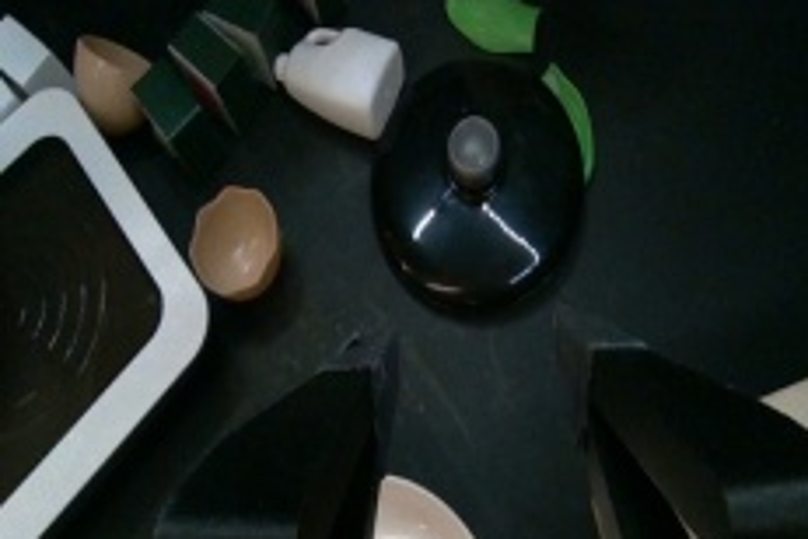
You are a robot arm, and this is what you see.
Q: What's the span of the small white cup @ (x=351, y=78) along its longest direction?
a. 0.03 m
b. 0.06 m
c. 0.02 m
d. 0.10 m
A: b
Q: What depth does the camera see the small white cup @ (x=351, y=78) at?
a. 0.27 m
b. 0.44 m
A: a
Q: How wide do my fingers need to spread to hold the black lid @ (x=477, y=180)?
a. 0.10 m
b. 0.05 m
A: a
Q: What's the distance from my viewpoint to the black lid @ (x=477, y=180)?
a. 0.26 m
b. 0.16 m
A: a
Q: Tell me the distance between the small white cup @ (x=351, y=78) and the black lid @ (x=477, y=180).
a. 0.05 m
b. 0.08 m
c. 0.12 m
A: b
